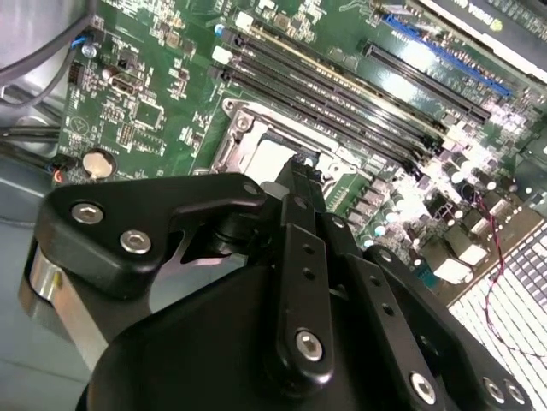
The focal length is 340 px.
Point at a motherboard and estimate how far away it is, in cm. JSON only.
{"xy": [411, 100], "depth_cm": 21.1}
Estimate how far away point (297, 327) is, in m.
0.065
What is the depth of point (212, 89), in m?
0.211
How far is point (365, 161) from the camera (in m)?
0.234
